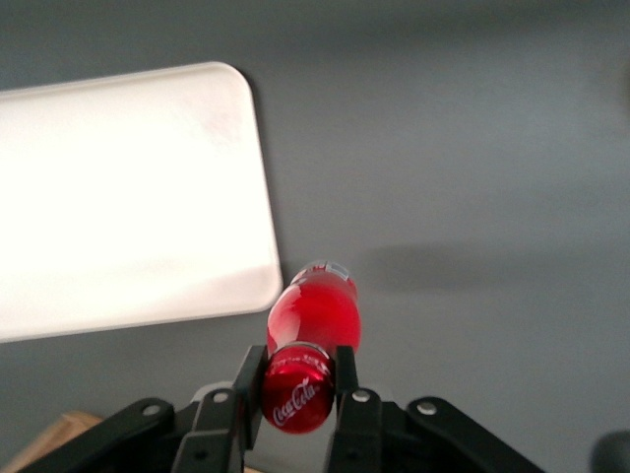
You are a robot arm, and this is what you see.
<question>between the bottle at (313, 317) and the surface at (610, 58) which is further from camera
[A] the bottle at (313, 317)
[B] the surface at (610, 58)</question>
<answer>B</answer>
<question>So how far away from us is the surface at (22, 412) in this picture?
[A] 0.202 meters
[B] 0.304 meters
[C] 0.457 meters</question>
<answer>C</answer>
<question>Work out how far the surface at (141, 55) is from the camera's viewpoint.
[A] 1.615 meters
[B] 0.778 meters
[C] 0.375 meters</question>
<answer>C</answer>
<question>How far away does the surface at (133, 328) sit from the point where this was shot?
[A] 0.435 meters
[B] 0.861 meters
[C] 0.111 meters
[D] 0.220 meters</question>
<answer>A</answer>
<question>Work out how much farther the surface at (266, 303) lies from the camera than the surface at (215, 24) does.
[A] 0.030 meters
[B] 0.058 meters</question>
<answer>B</answer>
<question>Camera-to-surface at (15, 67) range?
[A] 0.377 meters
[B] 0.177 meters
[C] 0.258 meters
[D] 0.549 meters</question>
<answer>A</answer>
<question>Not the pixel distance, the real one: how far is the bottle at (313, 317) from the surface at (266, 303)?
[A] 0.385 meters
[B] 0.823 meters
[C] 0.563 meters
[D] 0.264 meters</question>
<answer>D</answer>
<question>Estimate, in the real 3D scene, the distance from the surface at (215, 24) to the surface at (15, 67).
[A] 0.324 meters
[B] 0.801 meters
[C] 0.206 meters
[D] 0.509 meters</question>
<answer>C</answer>
